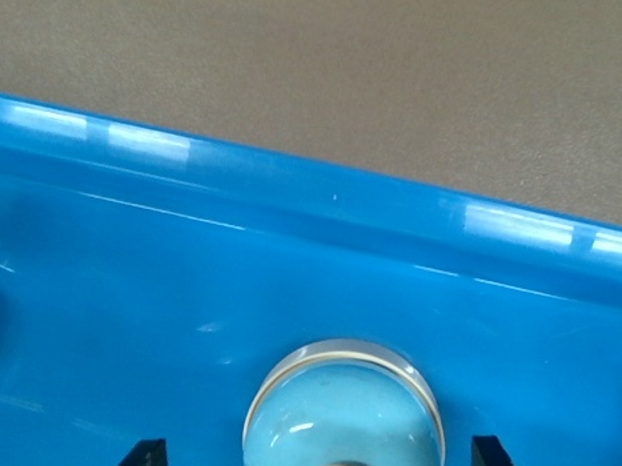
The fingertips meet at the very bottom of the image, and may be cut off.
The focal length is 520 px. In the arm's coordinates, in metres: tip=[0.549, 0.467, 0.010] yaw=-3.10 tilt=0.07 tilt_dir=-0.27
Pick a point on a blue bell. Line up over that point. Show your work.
Blue bell: pixel (341, 450)
Where the gripper would land: (319, 446)
Error right in the image ≈ 0.008 m
Error up in the image ≈ 0.011 m
Image right, in the arm's axes = (cos(yaw), sin(yaw)) = (cos(-3.10), sin(-3.10)) = (-0.999, -0.042)
Image up, in the arm's axes = (-sin(yaw), cos(yaw)) = (0.042, -0.999)
Move = error right · image right + error up · image up = 0.008 · (-0.999, -0.042) + 0.011 · (0.042, -0.999) = (-0.008, -0.011) m
Target = tip + move = (0.549, 0.467) + (-0.008, -0.011) = (0.541, 0.456) m
Distance to move = √((-0.008)² + (-0.011)²) = 0.014 m
Already lined up (within 0.02 m)? 0.014 < 0.02, so yes
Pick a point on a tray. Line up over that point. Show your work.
Tray: pixel (325, 205)
Where the gripper would land: (319, 446)
Error right in the image ≈ 0.005 m
Error up in the image ≈ 0.076 m
Image right, in the arm's axes = (cos(yaw), sin(yaw)) = (cos(-3.10), sin(-3.10)) = (-0.999, -0.042)
Image up, in the arm's axes = (-sin(yaw), cos(yaw)) = (0.042, -0.999)
Move = error right · image right + error up · image up = 0.005 · (-0.999, -0.042) + 0.076 · (0.042, -0.999) = (-0.002, -0.076) m
Target = tip + move = (0.549, 0.467) + (-0.002, -0.076) = (0.547, 0.391) m
Distance to move = √((-0.002)² + (-0.076)²) = 0.076 m
Already lined up (within 0.02 m)? 0.076 ≥ 0.02, so no
